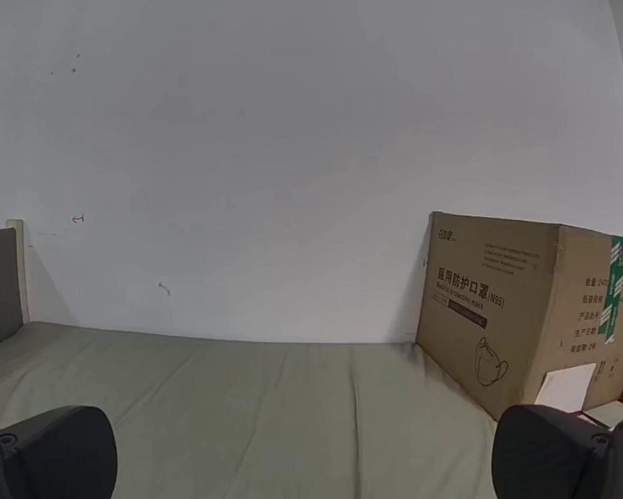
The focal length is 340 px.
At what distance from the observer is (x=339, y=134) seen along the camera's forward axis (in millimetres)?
1074

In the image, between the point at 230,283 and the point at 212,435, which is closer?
the point at 212,435

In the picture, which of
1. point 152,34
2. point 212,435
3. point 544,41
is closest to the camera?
point 212,435

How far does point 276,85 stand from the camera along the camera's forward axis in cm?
102.4

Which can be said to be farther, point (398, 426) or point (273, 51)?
point (273, 51)

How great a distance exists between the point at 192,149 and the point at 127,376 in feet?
2.329

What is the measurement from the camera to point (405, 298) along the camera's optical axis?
3.888 ft

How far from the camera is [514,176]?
3.787ft

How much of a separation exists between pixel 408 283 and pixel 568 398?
0.666 metres

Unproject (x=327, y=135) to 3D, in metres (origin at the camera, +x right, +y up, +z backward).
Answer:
(0.055, 0.373, -1.070)

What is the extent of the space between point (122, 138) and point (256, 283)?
2.196 ft

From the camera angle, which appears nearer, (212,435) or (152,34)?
(212,435)

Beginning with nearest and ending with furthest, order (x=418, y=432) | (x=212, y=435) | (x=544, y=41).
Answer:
(x=212, y=435)
(x=418, y=432)
(x=544, y=41)

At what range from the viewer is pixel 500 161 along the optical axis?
1142 millimetres

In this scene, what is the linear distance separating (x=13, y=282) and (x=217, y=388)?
2.790ft

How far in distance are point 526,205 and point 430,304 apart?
1.880 ft

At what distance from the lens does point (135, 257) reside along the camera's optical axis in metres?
1.032

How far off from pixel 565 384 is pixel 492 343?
0.229 m

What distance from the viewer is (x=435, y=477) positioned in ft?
1.662

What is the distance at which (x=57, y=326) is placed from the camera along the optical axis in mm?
977

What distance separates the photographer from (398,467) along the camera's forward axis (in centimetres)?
53.7

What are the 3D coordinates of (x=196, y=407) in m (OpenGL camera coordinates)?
(-0.259, -0.358, -0.683)

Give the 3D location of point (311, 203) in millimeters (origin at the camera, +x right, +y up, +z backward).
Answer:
(-1, 149, -1093)
